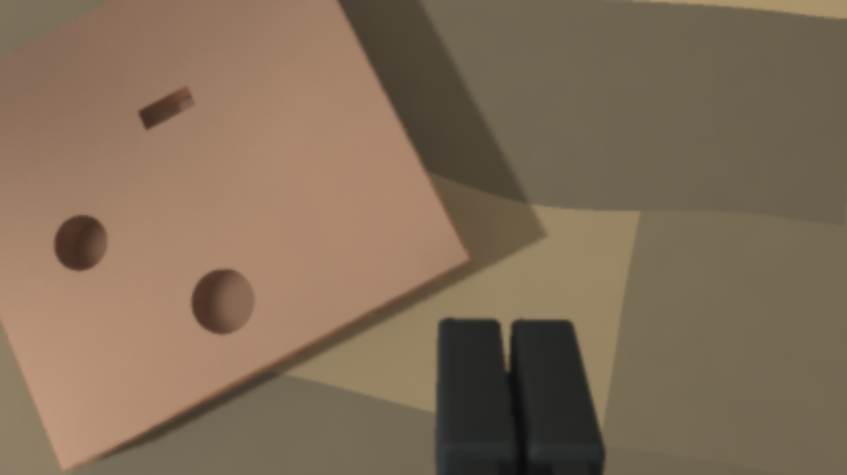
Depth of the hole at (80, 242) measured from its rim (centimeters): 0.9 centimeters
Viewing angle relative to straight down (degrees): 6°
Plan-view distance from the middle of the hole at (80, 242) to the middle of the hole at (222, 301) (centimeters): 2.8 centimeters
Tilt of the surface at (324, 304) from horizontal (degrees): 0°
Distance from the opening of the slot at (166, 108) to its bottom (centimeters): 0.5 centimeters
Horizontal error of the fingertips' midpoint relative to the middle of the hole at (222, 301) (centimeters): 4.9 centimeters
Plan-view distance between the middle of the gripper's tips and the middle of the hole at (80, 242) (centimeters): 7.7 centimeters
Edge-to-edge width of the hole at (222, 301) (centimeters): 1.1 centimeters
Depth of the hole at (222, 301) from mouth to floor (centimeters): 0.8 centimeters
